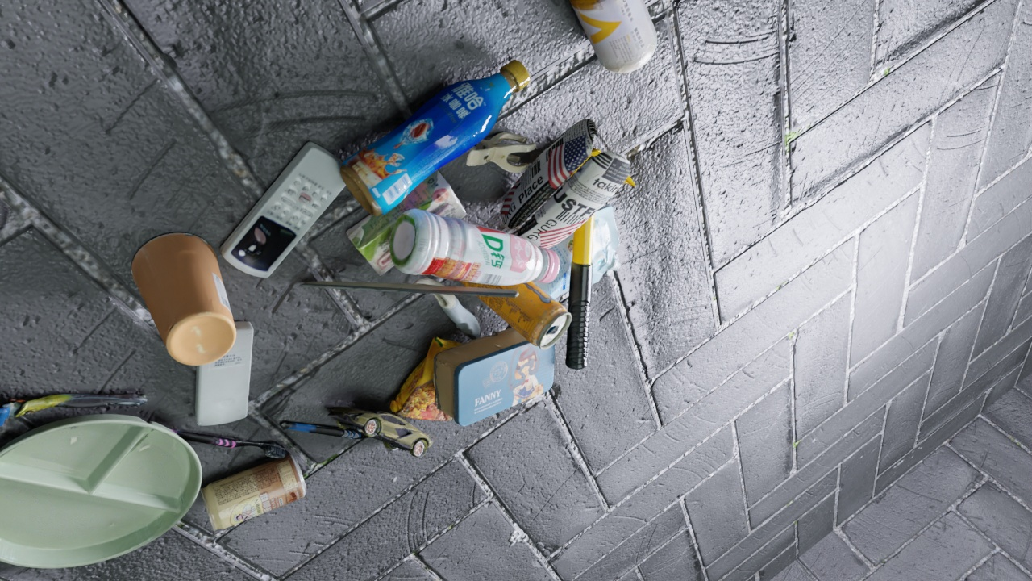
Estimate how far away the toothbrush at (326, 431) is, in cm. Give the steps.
Edge pixels: (279, 423), (373, 436)
True size parallel to the image plane ≈ 12.5 cm
Size in pixels = sqrt((373 - 279)^2 + (436 - 423)^2) = 95 px
Focal length ≈ 740 px
Depth = focal length * true size / size in pixels = 740 * 12.5 / 95 = 97.4 cm
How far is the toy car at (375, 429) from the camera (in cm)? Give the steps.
Edge pixels: (329, 406), (429, 447)
True size parallel to the image plane ≈ 14.2 cm
Size in pixels = sqrt((429 - 329)^2 + (447 - 406)^2) = 108 px
Depth = focal length * true size / size in pixels = 740 * 14.2 / 108 = 97.3 cm
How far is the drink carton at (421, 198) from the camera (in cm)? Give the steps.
Edge pixels: (362, 255), (453, 190)
True size parallel to the image plane ≈ 12.3 cm
Size in pixels = sqrt((453 - 362)^2 + (255 - 190)^2) = 112 px
Depth = focal length * true size / size in pixels = 740 * 12.3 / 112 = 81.3 cm
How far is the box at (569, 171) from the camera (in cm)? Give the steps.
Edge pixels: (506, 231), (609, 151)
True size parallel to the image plane ≈ 15.0 cm
Size in pixels = sqrt((609 - 506)^2 + (231 - 151)^2) = 130 px
Depth = focal length * true size / size in pixels = 740 * 15.0 / 130 = 85.4 cm
